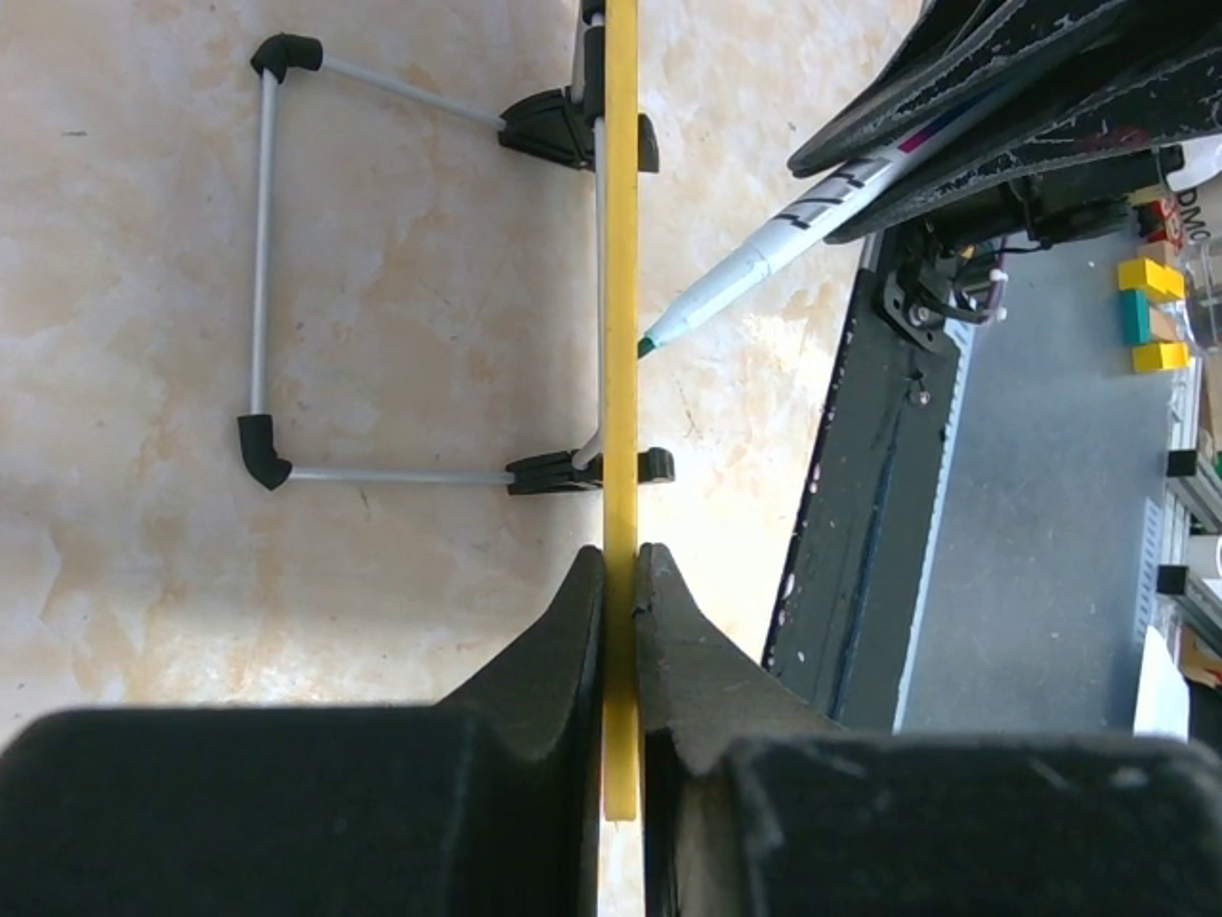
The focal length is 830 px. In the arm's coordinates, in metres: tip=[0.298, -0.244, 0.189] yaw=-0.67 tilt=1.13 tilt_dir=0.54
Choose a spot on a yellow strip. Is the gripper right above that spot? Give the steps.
Yellow strip: at (619, 163)
Going straight down, the gripper lands at: (319, 569)
Offset right in the picture ≈ -0.010 m (as if seen from straight overhead; perspective puts the point's pixel right of the landing spot)
Offset up in the picture ≈ 0.070 m
Picture right, in the arm's axes = (cos(yaw), sin(yaw)) = (cos(-0.67), sin(-0.67)) = (0.784, -0.621)
Picture up, in the arm's axes = (-sin(yaw), cos(yaw)) = (0.621, 0.784)
Move = offset right × picture right + offset up × picture up = -0.010 × (0.784, -0.621) + 0.070 × (0.621, 0.784) = (0.036, 0.061) m
New position = tip + move = (0.298, -0.244) + (0.036, 0.061) = (0.334, -0.183) m
Length of the move = √(0.036² + 0.061²) = 0.071 m
Lined up (within 0.02 m)? 0.071 ≥ 0.02, so no
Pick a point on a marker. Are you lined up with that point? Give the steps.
Marker: at (850, 190)
Going straight down, the gripper lands at: (319, 569)
Offset right in the picture ≈ 0.047 m
Offset up in the picture ≈ 0.079 m
Picture right, in the arm's axes = (cos(yaw), sin(yaw)) = (cos(-0.67), sin(-0.67)) = (0.784, -0.621)
Picture up, in the arm's axes = (-sin(yaw), cos(yaw)) = (0.621, 0.784)
Move = offset right × picture right + offset up × picture up = 0.047 × (0.784, -0.621) + 0.079 × (0.621, 0.784) = (0.086, 0.033) m
New position = tip + move = (0.298, -0.244) + (0.086, 0.033) = (0.384, -0.211) m
Length of the move = √(0.086² + 0.033²) = 0.092 m
Lined up (within 0.02 m)? 0.092 ≥ 0.02, so no
